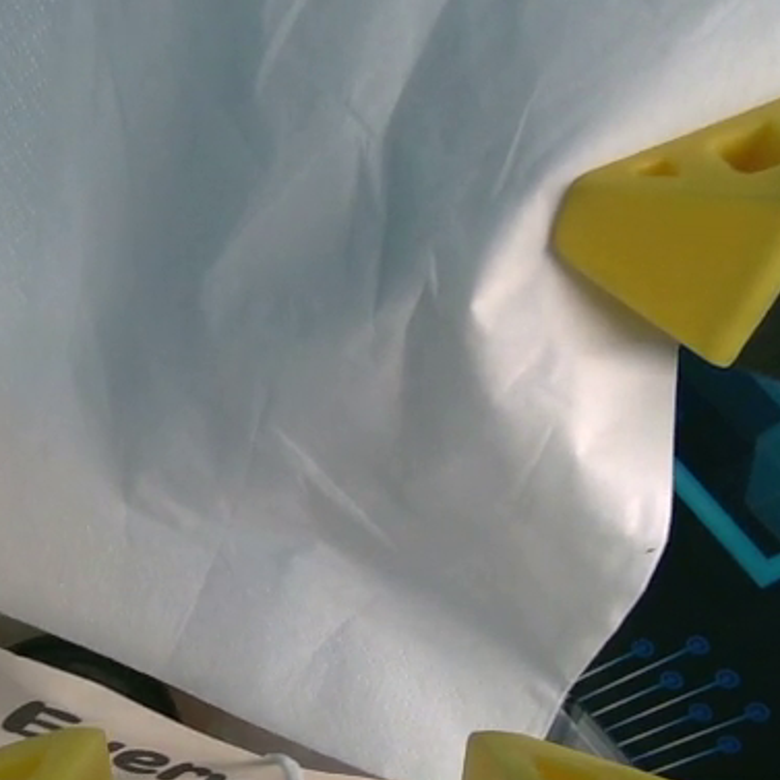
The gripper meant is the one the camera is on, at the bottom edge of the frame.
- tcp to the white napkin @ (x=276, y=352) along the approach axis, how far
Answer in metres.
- 0.103 metres
